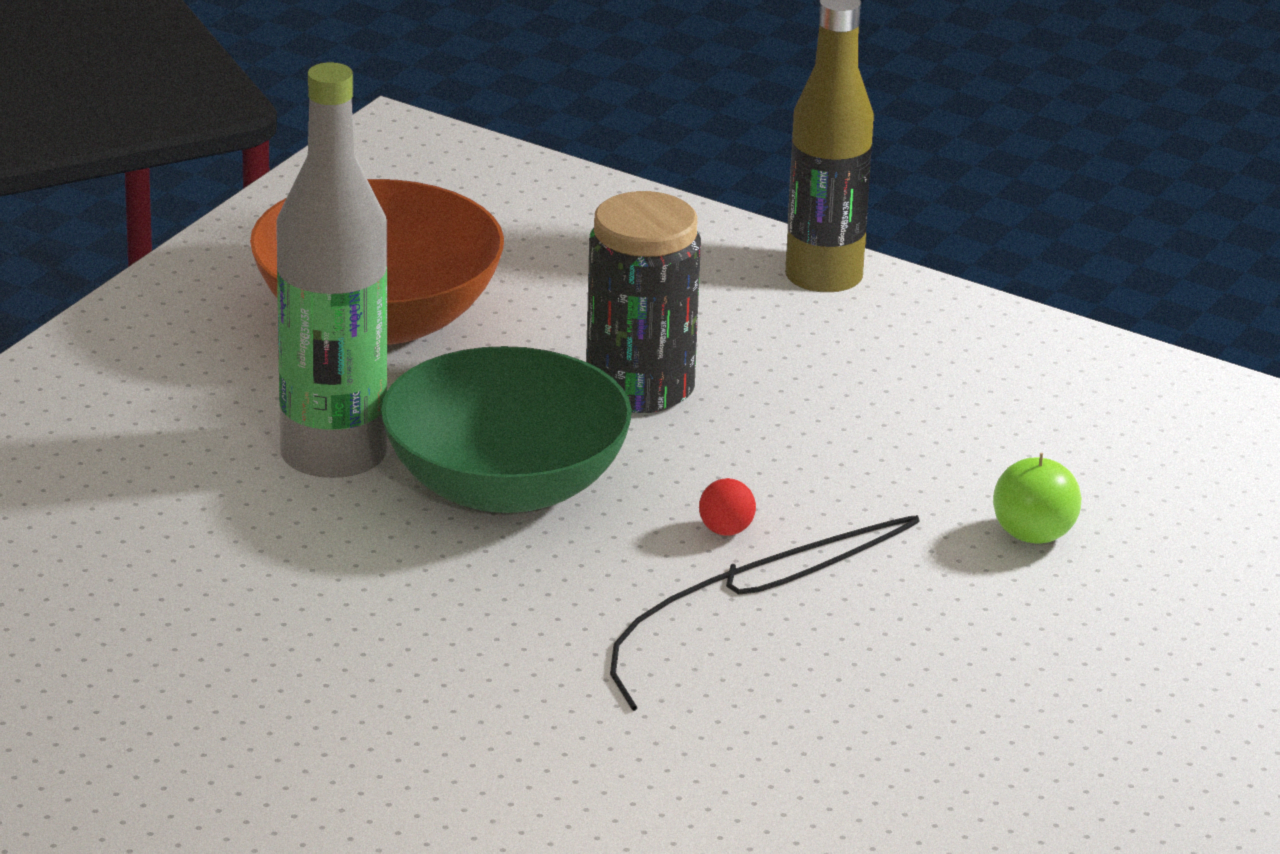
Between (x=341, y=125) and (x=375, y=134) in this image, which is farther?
(x=375, y=134)

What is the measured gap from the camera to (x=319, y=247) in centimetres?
298.9

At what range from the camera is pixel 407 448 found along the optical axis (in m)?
3.01

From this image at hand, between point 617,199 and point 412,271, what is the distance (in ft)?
0.78

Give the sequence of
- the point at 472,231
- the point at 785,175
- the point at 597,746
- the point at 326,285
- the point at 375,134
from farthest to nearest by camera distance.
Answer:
the point at 785,175 → the point at 375,134 → the point at 472,231 → the point at 326,285 → the point at 597,746

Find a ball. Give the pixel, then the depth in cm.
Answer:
(727, 506), 301.3 cm

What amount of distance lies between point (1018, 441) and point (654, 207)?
31.3 centimetres

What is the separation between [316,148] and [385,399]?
0.20 meters

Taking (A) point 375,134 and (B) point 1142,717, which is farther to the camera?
(A) point 375,134

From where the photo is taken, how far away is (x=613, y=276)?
10.217 ft

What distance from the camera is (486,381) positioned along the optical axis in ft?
10.28

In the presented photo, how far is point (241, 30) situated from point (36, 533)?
2.81 m

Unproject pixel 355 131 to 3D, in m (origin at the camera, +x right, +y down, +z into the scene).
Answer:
(-0.230, -0.239, 3.530)

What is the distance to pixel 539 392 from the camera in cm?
313.3

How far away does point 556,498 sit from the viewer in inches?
118.86

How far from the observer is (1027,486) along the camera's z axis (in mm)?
3009

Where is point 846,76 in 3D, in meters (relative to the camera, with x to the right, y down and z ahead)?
(0.154, -0.261, 3.251)

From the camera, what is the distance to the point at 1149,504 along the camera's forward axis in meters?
3.09
